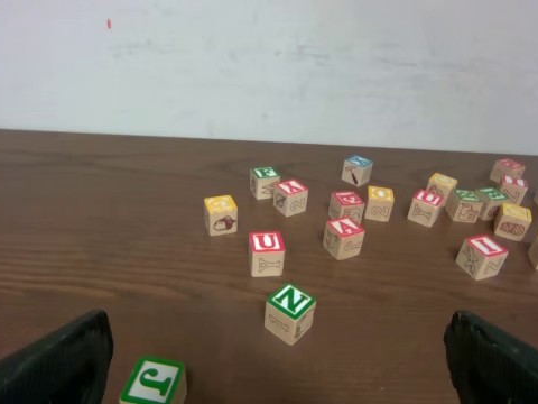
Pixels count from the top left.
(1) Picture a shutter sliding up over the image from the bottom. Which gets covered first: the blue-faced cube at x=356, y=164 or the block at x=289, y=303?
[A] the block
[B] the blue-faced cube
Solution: A
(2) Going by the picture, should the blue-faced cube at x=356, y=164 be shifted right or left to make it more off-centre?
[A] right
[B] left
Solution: A
